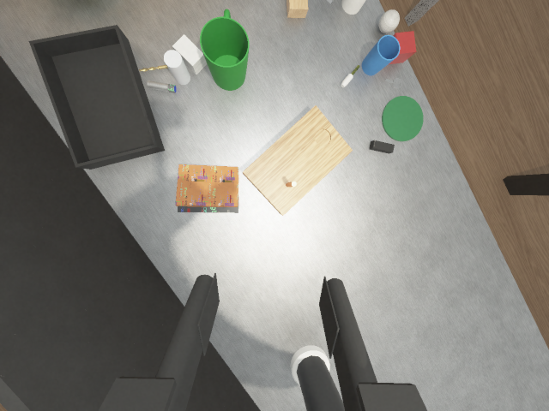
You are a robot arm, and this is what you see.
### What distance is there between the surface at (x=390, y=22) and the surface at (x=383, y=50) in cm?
5

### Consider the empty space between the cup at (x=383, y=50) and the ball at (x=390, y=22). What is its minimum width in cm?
5

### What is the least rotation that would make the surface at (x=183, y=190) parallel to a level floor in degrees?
17

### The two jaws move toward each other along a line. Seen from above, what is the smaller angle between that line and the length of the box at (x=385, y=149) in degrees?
8

